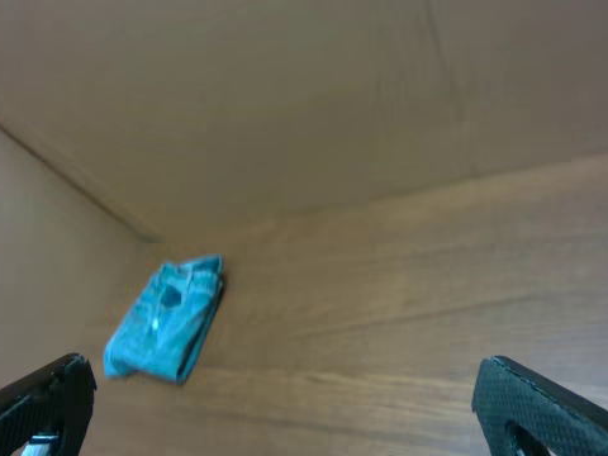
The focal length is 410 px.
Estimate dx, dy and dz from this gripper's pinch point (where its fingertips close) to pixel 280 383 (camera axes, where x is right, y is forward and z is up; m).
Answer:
(-0.032, 0.540, -0.206)

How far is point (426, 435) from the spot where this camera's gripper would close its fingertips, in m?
0.47

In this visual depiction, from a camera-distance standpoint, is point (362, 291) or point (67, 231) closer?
point (362, 291)

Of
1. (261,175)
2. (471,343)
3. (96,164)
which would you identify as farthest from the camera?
(96,164)

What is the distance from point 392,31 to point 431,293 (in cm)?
38.5

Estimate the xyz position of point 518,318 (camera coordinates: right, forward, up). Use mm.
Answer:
(273, 534, -115)

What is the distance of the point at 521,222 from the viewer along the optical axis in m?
0.63

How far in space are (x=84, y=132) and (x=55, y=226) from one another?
0.901 ft

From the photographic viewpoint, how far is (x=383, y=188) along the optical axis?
0.81m

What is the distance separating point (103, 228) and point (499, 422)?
3.871 ft

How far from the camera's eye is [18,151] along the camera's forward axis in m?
0.95

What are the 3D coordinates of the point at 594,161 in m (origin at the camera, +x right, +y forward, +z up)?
(0.445, 0.647, 0.102)

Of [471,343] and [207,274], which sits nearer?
[471,343]

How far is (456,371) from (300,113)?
1.563ft

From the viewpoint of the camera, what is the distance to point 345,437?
530 millimetres

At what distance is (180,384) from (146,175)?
0.49 meters

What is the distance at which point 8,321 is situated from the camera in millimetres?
892

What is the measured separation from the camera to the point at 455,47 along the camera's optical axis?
23.11 inches

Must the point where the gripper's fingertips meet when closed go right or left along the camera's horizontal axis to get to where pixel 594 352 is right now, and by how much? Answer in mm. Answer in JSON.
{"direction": "right", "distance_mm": 327}

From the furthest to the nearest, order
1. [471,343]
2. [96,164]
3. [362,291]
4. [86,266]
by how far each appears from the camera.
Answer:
[86,266], [96,164], [362,291], [471,343]

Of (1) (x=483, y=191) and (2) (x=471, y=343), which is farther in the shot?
(1) (x=483, y=191)

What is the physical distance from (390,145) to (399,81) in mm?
121

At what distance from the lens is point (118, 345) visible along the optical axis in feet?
2.65

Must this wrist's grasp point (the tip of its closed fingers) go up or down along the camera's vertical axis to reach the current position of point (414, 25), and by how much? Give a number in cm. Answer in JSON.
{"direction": "up", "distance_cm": 31.6}

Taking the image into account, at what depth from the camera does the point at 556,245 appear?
0.58 metres

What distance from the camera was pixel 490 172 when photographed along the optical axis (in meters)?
0.73

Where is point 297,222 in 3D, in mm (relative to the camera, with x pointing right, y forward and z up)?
(-16, 909, 13)
